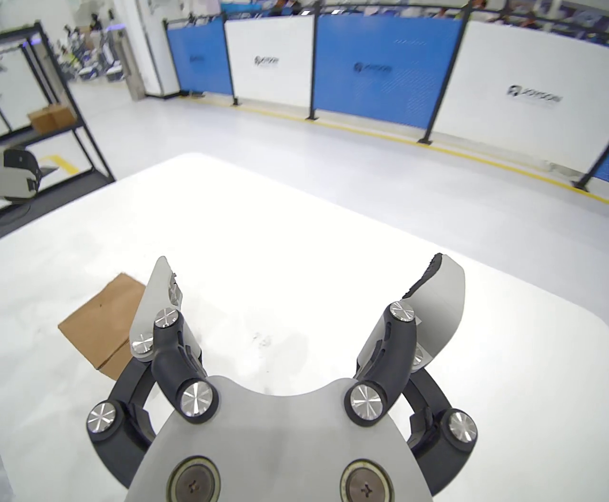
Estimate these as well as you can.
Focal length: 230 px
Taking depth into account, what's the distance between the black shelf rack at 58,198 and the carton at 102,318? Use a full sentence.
The vector from the black shelf rack at 58,198 to the carton at 102,318 has a length of 5.1 feet.

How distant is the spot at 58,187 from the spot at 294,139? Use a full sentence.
The straight-line distance between the spot at 294,139 and the spot at 58,187 is 6.5 feet.

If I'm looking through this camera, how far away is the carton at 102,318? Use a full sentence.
In this image, the depth of the carton at 102,318 is roughly 0.8 feet.

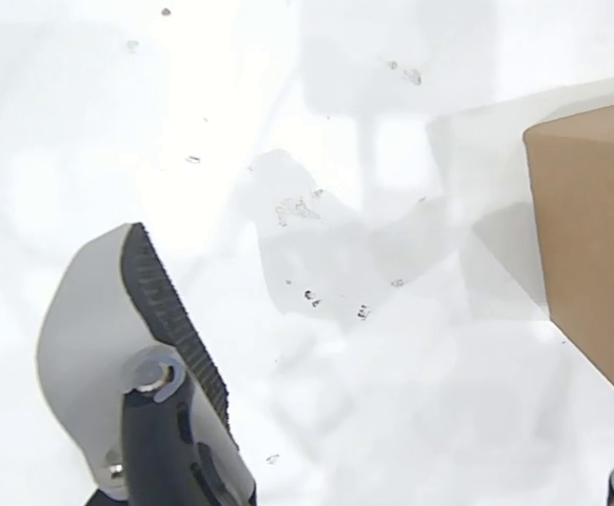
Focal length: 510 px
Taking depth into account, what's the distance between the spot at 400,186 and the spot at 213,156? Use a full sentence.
The vector from the spot at 400,186 to the spot at 213,156 has a length of 0.2 feet.

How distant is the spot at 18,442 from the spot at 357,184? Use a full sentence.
The straight-line distance between the spot at 357,184 and the spot at 18,442 is 0.6 feet.

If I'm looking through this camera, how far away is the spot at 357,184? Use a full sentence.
In this image, the depth of the spot at 357,184 is roughly 0.6 feet.

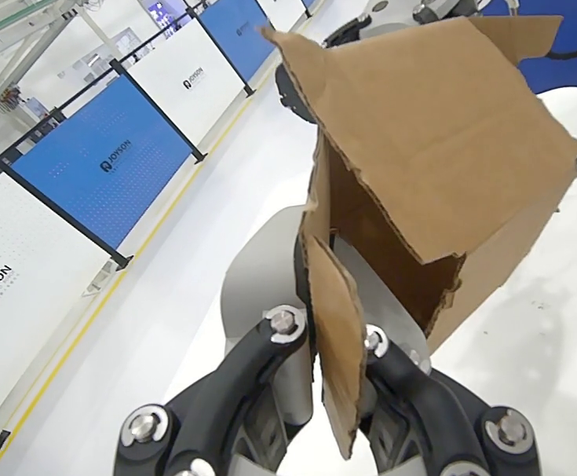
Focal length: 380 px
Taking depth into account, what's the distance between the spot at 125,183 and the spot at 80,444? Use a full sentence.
The vector from the spot at 125,183 to the spot at 80,444 has a length of 6.6 feet.

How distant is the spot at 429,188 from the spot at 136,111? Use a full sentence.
The straight-line distance between the spot at 136,111 and the spot at 429,188 is 12.1 feet.

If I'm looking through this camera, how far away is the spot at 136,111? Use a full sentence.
In this image, the depth of the spot at 136,111 is roughly 11.0 feet.

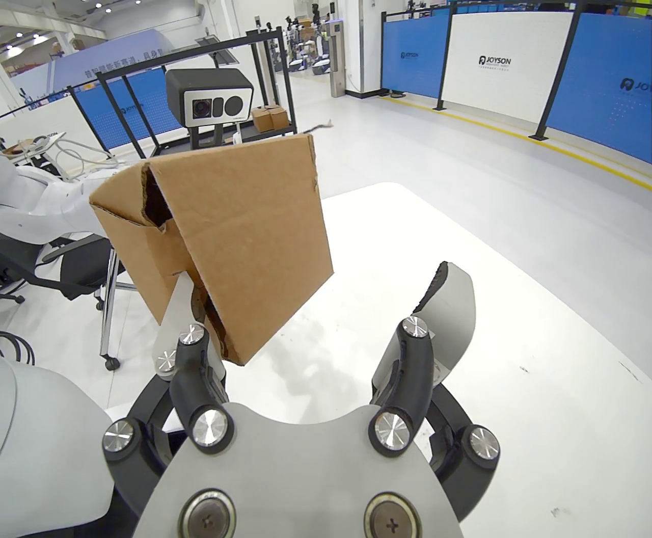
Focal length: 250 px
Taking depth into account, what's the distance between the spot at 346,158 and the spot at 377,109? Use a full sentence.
The vector from the spot at 346,158 to the spot at 377,109 has a length of 5.6 feet.

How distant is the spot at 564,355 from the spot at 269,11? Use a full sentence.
The straight-line distance between the spot at 269,11 and the spot at 564,355 is 20.0 feet.

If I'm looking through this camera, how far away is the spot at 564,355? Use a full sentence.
In this image, the depth of the spot at 564,355 is roughly 1.0 feet.

